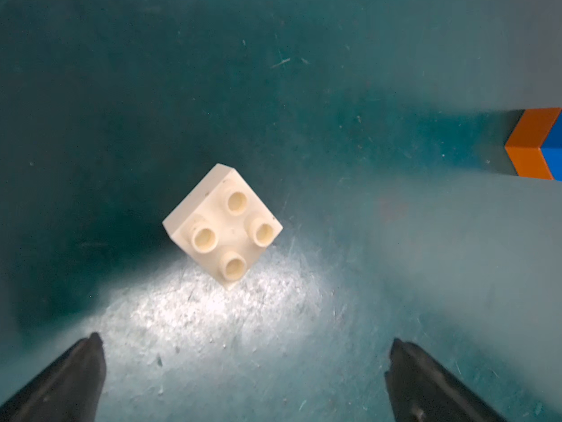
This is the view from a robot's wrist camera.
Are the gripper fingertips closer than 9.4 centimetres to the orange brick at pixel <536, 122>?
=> Nope
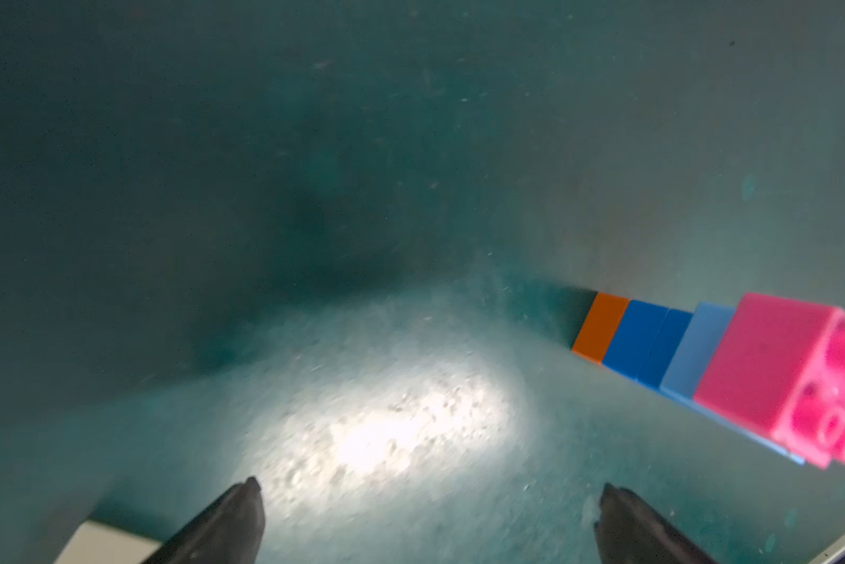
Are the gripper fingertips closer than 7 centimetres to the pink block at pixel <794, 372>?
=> Nope
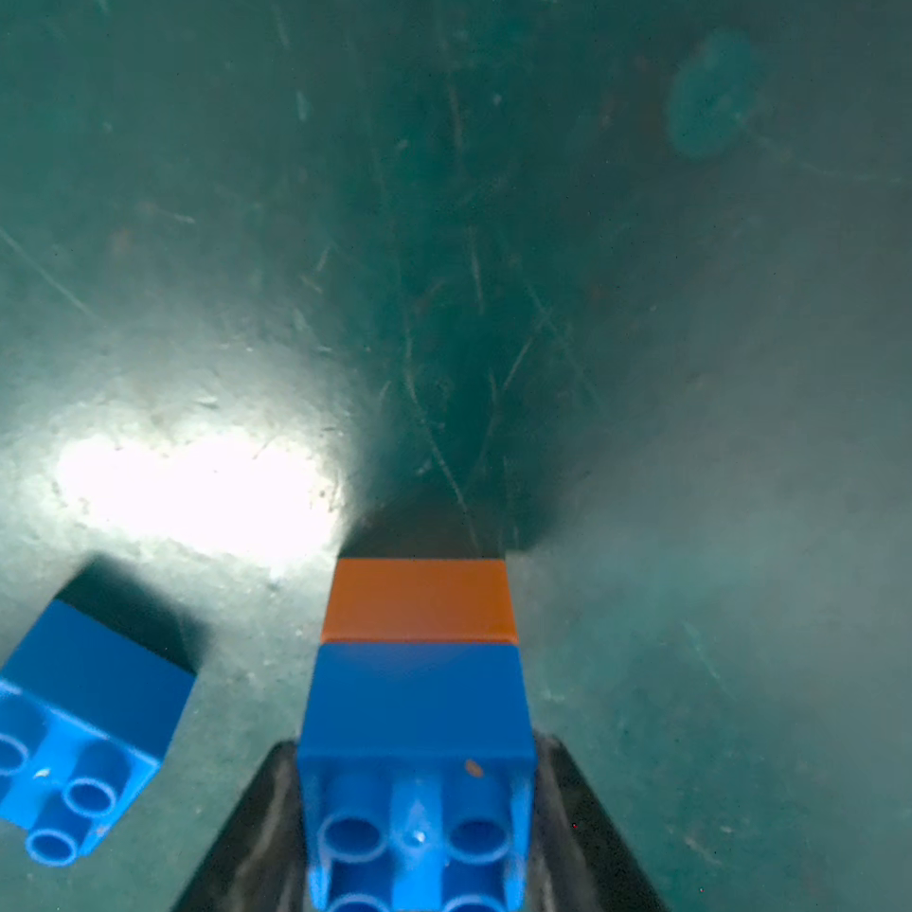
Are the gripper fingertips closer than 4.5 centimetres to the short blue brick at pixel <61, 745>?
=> Nope
